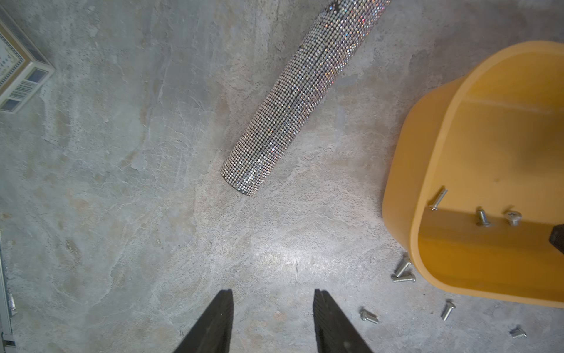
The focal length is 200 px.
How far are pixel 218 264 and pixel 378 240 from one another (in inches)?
6.95

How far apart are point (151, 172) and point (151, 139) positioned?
0.097 feet

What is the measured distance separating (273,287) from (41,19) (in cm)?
31.6

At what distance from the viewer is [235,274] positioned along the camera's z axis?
220mm

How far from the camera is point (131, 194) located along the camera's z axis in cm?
20.0

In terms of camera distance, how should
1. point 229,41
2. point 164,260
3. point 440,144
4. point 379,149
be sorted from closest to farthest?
1. point 440,144
2. point 229,41
3. point 379,149
4. point 164,260

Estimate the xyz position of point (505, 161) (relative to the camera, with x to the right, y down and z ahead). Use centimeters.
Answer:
(22.5, -2.2, 19.2)

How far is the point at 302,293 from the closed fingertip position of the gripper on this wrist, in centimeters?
15.0

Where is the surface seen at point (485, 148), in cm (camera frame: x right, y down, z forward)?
(20.2, -3.3, 18.9)

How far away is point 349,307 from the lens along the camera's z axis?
0.23 metres

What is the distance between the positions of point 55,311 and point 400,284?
39.9 cm

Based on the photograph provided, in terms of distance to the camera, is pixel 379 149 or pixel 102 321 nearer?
pixel 379 149

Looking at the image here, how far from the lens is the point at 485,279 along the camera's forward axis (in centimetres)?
16.2

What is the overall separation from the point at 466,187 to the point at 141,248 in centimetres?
34.1

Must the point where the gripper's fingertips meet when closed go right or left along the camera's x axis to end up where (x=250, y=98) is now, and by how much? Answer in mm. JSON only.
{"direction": "left", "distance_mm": 23}

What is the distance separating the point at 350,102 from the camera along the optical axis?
0.18 meters

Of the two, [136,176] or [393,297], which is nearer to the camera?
[136,176]

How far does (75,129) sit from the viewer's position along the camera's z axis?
0.19 metres

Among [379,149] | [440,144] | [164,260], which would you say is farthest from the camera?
[164,260]

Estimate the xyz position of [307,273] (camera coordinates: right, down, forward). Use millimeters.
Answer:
(37, 93, 221)

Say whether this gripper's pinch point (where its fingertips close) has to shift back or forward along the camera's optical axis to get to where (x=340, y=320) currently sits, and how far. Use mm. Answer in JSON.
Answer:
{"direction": "back", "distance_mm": 24}

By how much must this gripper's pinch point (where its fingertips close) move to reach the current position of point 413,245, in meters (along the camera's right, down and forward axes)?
(0.101, -0.009, 0.048)

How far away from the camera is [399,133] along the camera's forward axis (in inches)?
7.49

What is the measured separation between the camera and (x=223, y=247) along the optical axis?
0.21 metres

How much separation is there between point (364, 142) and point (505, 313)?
0.864ft

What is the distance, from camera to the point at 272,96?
15.4cm

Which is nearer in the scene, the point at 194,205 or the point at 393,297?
the point at 194,205
